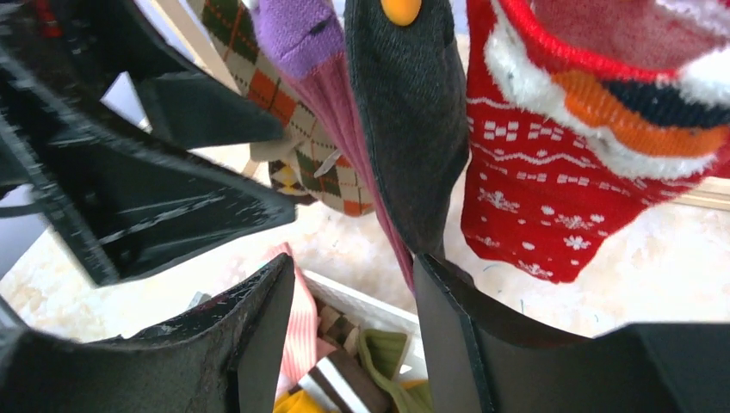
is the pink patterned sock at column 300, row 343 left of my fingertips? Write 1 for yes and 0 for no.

1

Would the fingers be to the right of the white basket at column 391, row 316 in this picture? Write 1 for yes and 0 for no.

0

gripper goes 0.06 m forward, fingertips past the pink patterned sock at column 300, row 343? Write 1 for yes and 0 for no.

1

